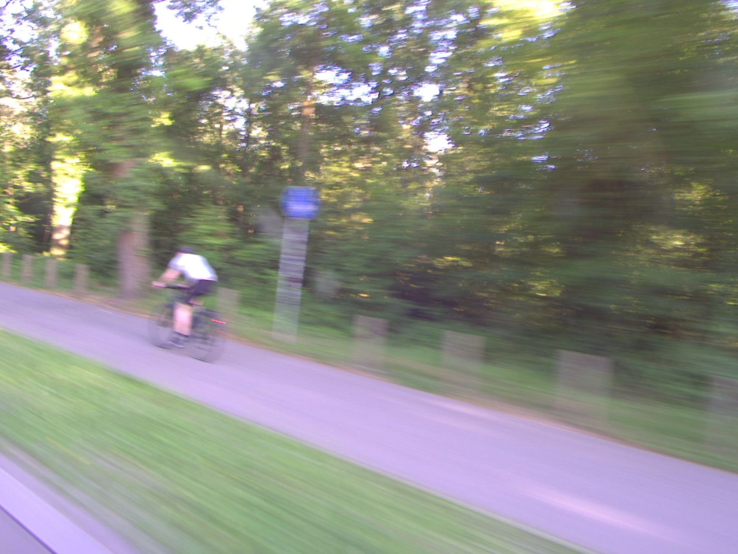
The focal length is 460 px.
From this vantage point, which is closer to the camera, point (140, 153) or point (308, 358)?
point (308, 358)

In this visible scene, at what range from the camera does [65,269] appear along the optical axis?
18.3 m

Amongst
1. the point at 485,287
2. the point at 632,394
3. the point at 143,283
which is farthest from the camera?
the point at 143,283

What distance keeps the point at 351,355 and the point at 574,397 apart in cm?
393

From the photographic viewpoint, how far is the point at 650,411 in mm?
6218

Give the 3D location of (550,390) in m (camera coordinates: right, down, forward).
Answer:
(2.81, 1.69, 6.91)

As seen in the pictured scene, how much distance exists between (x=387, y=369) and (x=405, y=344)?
311cm

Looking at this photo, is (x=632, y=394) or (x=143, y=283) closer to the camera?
(x=632, y=394)

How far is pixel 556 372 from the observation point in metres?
7.56

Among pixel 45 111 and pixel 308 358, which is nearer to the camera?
pixel 308 358

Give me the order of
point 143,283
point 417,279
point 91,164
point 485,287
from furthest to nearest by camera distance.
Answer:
point 417,279 → point 143,283 → point 91,164 → point 485,287

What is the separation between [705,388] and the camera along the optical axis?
6567 millimetres

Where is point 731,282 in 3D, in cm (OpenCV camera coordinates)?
(552, 8, 678)

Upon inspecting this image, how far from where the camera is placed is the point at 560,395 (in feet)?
22.2

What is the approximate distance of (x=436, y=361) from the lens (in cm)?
821

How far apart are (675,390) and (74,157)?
13.3 metres

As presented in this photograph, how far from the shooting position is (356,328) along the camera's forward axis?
11.0 meters

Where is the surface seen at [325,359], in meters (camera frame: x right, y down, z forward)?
(-0.73, 1.36, 7.74)

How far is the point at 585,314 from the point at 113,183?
11.4 meters

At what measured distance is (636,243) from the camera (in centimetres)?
788

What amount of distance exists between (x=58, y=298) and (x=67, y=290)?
2.10 metres

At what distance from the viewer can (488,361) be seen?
8.66 metres

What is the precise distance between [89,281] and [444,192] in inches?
480
